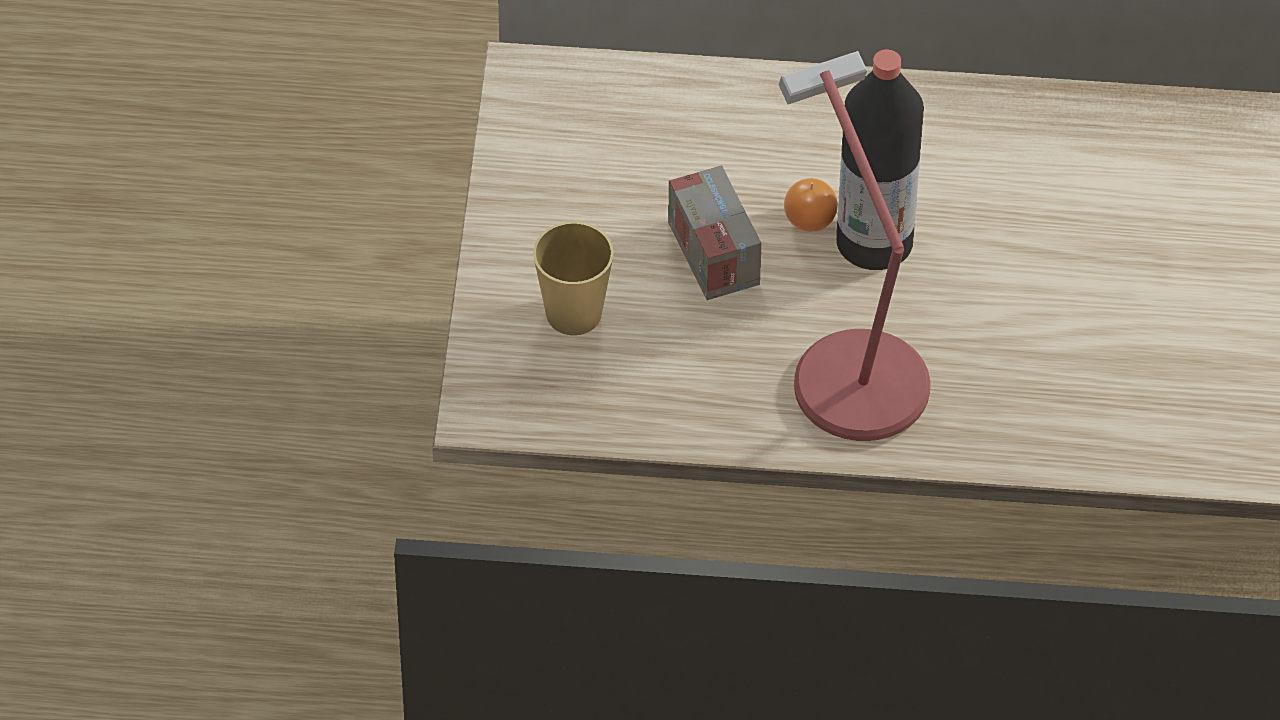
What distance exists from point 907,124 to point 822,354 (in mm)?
281

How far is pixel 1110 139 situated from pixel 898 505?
2.755 feet

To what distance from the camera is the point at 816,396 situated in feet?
17.411

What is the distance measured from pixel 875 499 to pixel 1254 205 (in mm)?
919

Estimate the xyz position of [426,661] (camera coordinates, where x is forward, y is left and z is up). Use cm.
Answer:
(518.4, 23.1, -32.6)

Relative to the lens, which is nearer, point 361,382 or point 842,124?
point 842,124

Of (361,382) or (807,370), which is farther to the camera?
(361,382)

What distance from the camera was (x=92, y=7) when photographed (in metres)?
6.764

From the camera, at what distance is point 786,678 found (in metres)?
5.153

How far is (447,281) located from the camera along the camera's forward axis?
646.5cm

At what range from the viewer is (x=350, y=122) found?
6636 millimetres

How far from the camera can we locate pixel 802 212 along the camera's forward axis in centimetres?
543.4

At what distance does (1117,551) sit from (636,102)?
3.368 ft

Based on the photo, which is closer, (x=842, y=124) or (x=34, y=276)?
(x=842, y=124)

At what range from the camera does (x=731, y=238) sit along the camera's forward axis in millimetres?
5369

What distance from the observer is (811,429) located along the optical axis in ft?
17.393

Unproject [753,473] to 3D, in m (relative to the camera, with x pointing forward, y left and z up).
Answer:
(5.275, -0.125, -0.125)
